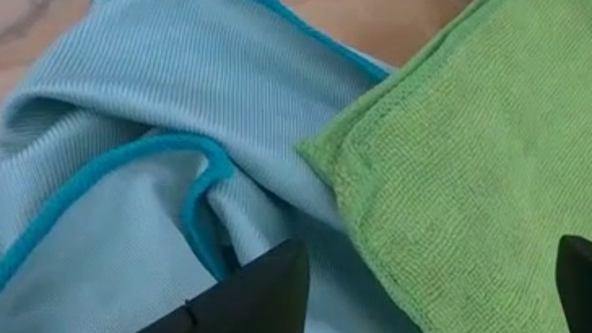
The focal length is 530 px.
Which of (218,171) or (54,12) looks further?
(54,12)

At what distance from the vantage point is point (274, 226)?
0.16 metres

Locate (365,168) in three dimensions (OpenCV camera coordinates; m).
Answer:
(0.022, 0.001, 0.166)

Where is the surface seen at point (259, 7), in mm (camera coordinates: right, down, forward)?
(-13, -59, 200)

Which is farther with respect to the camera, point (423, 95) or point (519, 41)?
point (519, 41)

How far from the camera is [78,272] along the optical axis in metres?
0.14

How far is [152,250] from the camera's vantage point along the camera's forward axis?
137 mm

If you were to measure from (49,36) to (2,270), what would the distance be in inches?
3.29

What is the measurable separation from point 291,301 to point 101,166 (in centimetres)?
7.6

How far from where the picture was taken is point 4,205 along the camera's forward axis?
0.15 meters

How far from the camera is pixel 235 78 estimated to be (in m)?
0.17

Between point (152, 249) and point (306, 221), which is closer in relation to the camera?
point (152, 249)

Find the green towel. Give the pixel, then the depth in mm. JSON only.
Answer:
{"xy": [547, 184], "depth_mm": 202}

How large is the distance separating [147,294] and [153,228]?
17mm

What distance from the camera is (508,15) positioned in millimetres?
210

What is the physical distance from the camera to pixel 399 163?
17.1 centimetres

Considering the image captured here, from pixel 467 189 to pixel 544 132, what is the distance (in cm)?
5.4

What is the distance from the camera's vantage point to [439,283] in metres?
0.17
